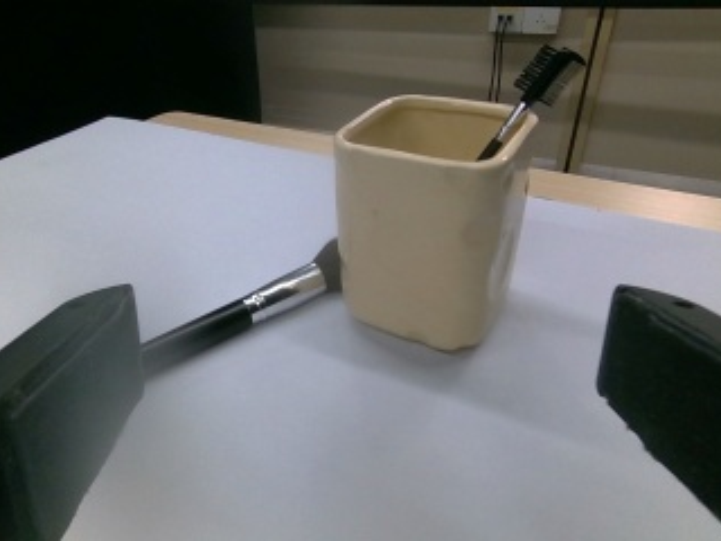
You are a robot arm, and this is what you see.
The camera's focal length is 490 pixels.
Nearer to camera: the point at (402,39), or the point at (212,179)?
the point at (212,179)

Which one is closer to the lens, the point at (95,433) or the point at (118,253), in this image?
the point at (95,433)

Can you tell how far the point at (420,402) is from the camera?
237 millimeters

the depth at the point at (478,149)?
269 millimeters

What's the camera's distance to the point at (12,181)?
470 millimeters

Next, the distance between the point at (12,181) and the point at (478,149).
464 millimeters

